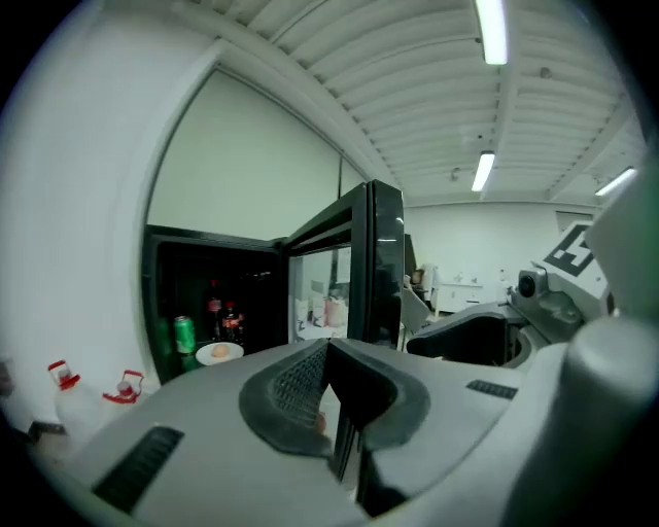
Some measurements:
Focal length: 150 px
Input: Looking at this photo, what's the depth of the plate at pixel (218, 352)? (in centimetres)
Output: about 47.1 cm
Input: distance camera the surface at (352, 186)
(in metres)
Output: about 2.284 m
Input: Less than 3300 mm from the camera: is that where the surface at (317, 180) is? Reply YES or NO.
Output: YES
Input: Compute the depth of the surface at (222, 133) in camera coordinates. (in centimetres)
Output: about 82.1 cm
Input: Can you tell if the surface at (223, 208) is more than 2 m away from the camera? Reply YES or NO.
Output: NO
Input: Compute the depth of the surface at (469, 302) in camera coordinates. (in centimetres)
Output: about 272.9 cm
